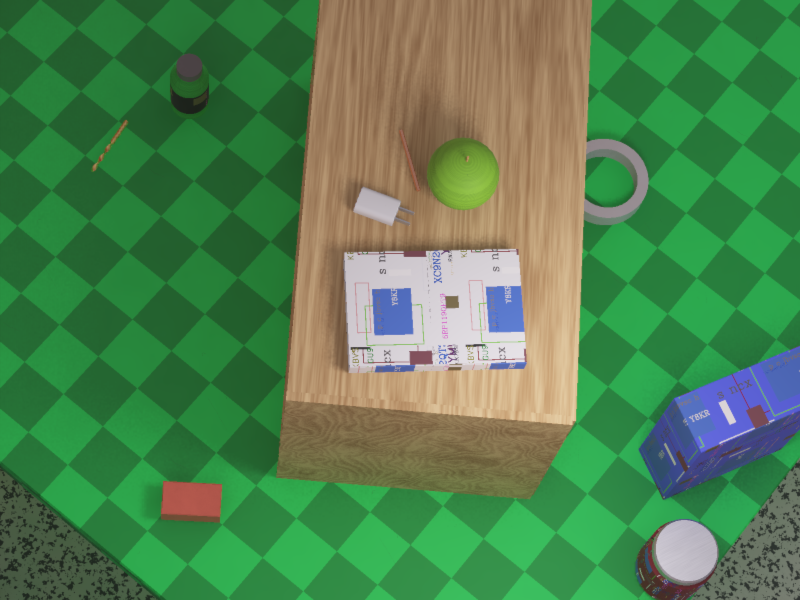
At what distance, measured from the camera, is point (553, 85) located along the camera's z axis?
7.638ft

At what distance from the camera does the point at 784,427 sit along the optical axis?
239.4cm

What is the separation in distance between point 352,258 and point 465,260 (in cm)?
11.6

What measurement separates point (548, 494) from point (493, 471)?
12.9cm

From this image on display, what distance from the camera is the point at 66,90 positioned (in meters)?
2.61

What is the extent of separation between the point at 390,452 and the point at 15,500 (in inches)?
35.85

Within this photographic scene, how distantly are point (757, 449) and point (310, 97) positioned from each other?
676 millimetres

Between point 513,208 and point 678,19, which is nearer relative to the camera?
point 513,208

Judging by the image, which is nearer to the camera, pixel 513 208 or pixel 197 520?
pixel 513 208

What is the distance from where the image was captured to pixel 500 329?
2210 millimetres

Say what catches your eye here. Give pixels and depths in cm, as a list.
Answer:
- jar (677, 560): 237.7 cm
- plug (379, 207): 224.7 cm

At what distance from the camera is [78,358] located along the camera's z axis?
2.50 meters

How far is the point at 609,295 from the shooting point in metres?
2.58

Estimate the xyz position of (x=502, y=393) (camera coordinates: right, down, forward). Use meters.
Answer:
(0.104, 0.095, 2.208)

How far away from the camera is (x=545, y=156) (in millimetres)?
2300

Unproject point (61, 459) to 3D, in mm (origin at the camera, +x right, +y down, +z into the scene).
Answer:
(-381, 180, 2457)

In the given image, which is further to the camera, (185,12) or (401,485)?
(185,12)

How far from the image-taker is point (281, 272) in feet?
8.38
